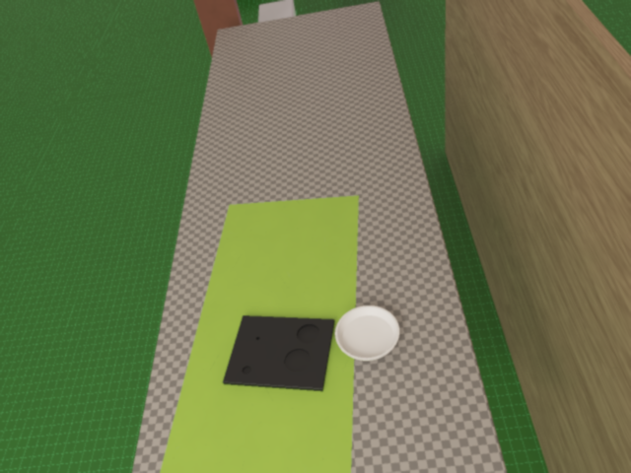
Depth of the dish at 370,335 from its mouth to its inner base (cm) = 1.3
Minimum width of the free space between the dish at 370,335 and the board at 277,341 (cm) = 1.0
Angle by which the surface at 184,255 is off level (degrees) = 0
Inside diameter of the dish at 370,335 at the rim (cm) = 9.6
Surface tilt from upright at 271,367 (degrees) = 90
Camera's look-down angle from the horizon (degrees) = 45
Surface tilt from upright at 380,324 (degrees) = 89
